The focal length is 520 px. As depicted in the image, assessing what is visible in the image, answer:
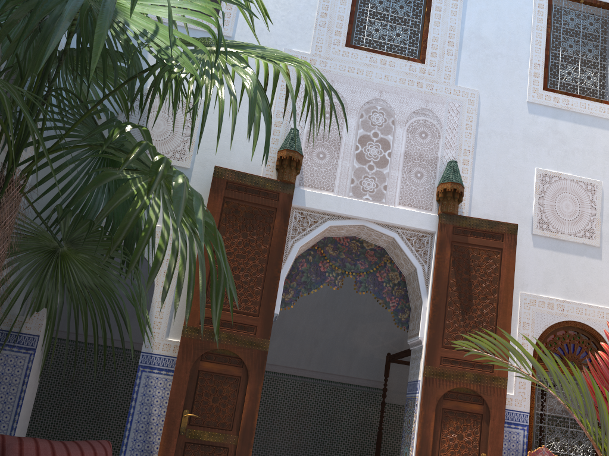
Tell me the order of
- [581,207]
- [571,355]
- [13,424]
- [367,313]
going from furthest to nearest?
[367,313], [581,207], [571,355], [13,424]

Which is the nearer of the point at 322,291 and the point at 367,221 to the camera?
the point at 367,221

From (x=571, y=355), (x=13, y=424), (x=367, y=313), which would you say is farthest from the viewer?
(x=367, y=313)

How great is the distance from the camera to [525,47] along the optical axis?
14.9 ft

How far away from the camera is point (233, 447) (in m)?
3.14

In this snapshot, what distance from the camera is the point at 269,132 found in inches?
96.9

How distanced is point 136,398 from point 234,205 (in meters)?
1.44

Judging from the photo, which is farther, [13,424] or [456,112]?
[456,112]

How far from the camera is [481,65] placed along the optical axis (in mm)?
4429

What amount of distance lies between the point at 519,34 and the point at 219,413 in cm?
384

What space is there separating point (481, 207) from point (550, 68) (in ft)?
10.8

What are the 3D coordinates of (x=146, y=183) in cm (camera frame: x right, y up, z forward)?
(-79, 22, 268)

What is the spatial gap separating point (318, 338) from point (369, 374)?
0.77m

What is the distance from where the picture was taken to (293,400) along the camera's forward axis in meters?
5.99

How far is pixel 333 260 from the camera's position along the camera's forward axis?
4.01m

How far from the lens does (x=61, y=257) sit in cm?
320

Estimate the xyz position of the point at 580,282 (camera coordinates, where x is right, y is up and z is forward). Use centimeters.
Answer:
(208, -41, 391)

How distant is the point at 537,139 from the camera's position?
428 cm

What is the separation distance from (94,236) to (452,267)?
239 cm

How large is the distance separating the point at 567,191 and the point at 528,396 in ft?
5.37

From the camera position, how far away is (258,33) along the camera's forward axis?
14.0 ft

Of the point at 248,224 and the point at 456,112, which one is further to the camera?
the point at 456,112

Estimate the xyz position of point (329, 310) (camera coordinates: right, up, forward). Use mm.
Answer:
(311, -1024, 6415)
